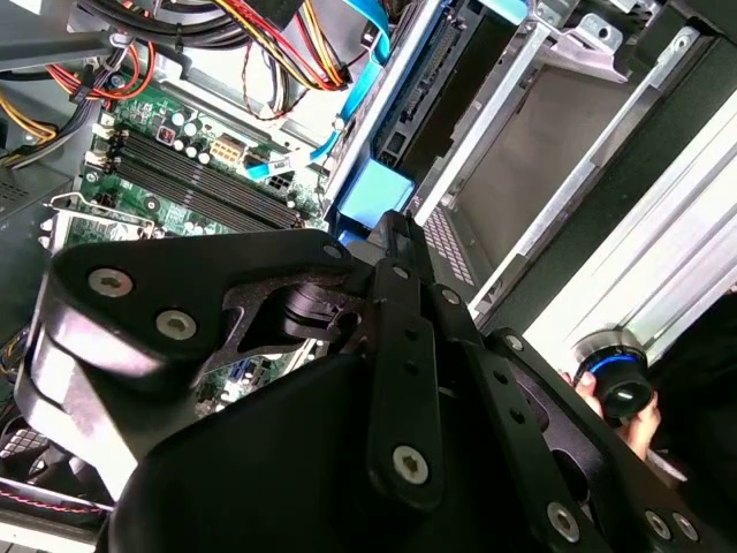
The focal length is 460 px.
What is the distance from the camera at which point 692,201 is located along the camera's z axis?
1.191ft

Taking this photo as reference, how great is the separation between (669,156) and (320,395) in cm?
16.1

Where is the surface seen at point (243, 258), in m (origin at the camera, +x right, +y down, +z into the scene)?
(-0.026, -0.003, 0.095)

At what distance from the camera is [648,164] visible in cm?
16.7

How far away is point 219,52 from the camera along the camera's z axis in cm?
29.8

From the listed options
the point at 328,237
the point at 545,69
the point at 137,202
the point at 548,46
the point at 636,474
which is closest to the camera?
the point at 636,474

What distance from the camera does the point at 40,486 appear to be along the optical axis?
279 mm

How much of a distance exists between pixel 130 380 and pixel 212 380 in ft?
1.235

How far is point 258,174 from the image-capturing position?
0.279 m

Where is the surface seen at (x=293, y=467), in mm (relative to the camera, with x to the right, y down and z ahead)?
(-11, 27, 65)

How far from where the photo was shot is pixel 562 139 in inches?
9.18

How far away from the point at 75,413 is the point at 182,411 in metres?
0.017

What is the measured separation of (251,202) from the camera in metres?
0.331

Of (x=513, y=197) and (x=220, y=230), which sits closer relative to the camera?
(x=513, y=197)

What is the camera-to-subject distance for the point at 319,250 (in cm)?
11.2

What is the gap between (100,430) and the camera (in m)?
0.067

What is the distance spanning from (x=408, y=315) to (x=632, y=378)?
14.75 inches

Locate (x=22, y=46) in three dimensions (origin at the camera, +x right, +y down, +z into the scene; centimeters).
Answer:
(-15.4, -10.2, 20.2)

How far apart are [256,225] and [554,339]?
0.291m

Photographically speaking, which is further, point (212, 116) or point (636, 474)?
point (212, 116)

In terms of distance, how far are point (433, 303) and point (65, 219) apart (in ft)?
0.994

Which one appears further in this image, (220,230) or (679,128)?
(220,230)

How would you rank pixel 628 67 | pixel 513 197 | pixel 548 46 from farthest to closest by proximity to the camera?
pixel 513 197 → pixel 548 46 → pixel 628 67
